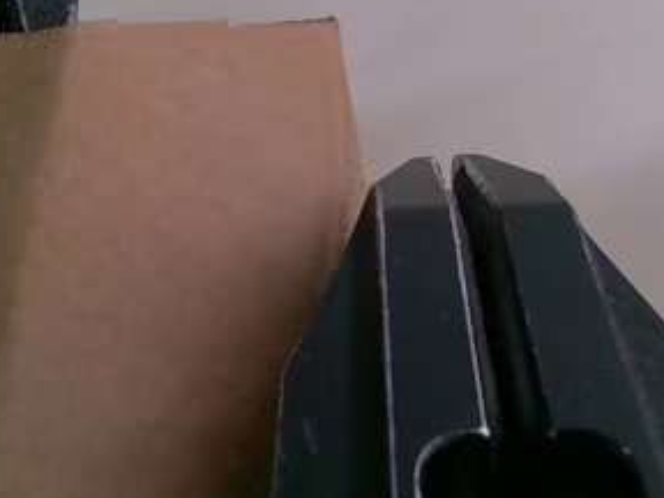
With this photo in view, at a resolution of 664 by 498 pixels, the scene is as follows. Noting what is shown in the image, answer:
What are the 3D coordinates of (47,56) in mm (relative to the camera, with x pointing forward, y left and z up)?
(91, 29, 19)

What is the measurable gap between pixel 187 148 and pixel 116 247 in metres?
0.013

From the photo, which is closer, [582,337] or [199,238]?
[582,337]

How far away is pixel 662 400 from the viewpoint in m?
0.063

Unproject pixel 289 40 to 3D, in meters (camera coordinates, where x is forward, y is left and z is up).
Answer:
(0.110, 0.005, 0.026)

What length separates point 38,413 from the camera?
0.238ft

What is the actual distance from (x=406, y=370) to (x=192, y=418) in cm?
2.2

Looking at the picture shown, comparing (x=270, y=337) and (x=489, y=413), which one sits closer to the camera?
(x=489, y=413)

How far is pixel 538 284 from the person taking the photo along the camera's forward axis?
70 millimetres

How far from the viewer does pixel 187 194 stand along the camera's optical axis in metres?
0.087

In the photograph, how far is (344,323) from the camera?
2.96 inches

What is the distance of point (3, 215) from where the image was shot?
79 mm

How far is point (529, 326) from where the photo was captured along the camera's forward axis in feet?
0.217

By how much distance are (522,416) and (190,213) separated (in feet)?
0.125

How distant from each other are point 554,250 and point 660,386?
0.58 inches

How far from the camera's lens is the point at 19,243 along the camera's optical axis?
0.255ft

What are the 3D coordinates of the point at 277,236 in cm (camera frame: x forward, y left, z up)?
(9.1, 0.5, 0.1)

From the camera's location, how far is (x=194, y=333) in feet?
0.268

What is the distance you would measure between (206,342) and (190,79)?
2.8 centimetres

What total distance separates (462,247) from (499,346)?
0.013m
